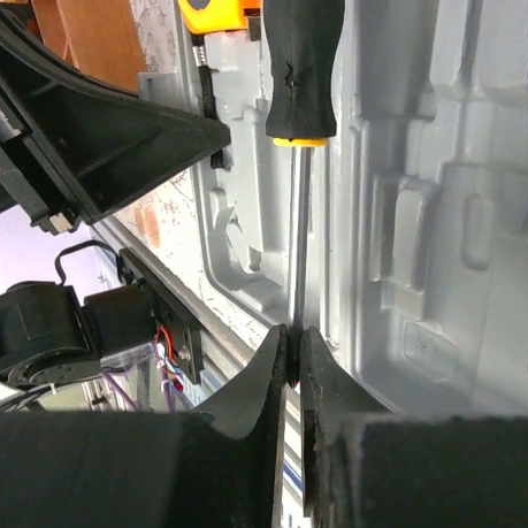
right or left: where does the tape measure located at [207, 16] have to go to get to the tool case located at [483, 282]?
Right
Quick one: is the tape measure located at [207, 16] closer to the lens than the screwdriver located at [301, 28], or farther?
Farther
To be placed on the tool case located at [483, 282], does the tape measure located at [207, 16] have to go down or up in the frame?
Down
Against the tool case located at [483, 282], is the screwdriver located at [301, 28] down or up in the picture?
Up
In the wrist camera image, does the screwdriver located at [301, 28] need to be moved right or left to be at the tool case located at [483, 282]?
Right
